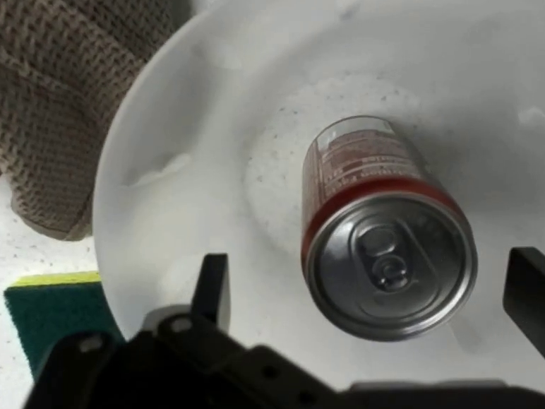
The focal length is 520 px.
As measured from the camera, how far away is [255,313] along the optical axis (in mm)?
266

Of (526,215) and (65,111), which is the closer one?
(65,111)

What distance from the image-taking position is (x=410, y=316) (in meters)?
0.163

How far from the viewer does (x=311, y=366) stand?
0.260m

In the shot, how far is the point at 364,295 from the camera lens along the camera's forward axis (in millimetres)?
163

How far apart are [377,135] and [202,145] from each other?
81mm

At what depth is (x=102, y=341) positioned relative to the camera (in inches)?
4.27

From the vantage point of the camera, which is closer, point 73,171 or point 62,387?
point 62,387

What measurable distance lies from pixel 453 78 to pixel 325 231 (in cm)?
12.1

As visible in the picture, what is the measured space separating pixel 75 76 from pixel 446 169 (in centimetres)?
17.1

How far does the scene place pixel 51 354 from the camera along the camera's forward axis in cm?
10.6

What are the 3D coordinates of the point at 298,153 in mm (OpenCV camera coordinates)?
(13, -25, 252)

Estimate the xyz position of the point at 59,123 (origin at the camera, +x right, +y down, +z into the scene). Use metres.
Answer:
(-0.085, -0.032, 0.208)

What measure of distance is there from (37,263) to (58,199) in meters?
0.075

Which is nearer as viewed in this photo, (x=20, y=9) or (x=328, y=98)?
(x=20, y=9)

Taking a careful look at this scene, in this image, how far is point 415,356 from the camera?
0.258 metres

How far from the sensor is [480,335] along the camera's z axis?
0.250m

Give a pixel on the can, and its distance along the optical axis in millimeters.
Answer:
(382,236), 157 millimeters
